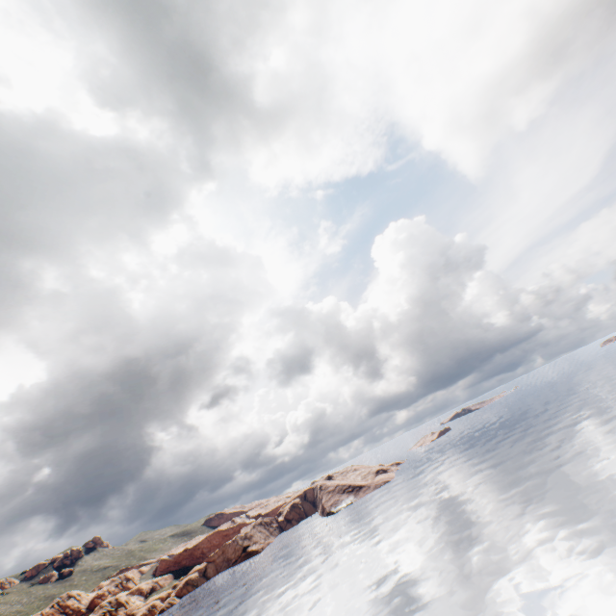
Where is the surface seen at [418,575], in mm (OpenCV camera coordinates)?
(14212, 34444, 39719)

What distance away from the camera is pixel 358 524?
7912cm

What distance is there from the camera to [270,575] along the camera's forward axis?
73.2 metres

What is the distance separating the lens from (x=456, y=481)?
72562 millimetres

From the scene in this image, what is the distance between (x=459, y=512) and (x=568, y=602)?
31947mm

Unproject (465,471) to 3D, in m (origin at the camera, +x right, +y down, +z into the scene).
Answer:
(39.85, 41.32, 78.00)

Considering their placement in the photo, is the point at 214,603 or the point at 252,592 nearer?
the point at 252,592

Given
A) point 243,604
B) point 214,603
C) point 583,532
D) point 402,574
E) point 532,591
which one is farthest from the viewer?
point 214,603

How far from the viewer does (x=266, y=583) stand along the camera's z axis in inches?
2697

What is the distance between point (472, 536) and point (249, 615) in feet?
138

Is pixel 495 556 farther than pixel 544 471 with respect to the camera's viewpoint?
No

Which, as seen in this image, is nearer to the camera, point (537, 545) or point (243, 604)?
point (537, 545)

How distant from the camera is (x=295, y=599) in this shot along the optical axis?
52.0 meters

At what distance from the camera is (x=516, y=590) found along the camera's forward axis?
28.3 m

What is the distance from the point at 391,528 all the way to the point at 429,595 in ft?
104

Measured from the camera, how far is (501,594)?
28781mm

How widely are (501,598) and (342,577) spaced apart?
104 ft

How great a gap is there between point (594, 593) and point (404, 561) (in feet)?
90.2

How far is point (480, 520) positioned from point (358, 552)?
2520cm

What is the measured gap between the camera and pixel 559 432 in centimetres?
7006

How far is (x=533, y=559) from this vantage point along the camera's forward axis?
31375 millimetres

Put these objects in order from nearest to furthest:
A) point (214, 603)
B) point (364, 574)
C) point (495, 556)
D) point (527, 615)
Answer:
point (527, 615)
point (495, 556)
point (364, 574)
point (214, 603)

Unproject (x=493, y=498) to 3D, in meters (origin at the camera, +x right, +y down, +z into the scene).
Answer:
(31.36, 32.17, 52.12)
